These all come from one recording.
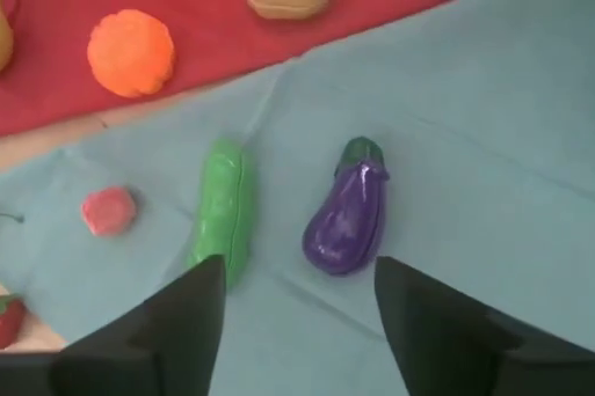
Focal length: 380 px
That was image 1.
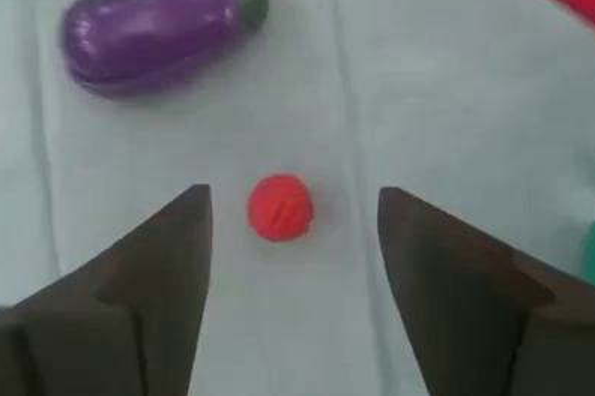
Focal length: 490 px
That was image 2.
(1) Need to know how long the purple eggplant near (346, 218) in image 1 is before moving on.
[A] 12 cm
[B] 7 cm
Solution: B
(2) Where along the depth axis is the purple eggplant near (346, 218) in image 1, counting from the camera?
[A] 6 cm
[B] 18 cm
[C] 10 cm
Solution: B
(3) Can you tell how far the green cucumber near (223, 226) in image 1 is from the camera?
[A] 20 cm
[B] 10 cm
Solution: A
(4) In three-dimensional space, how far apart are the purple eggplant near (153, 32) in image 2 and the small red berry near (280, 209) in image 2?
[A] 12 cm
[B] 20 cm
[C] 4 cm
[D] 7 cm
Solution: D
